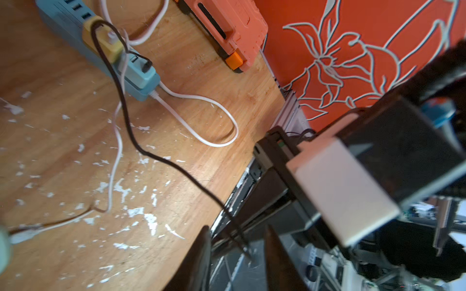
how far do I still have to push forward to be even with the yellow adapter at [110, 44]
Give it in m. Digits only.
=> 0.182
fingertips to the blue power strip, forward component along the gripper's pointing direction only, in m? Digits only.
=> 0.206
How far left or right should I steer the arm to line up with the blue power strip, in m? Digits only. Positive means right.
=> -0.232
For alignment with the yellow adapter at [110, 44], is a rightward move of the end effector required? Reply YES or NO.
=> NO
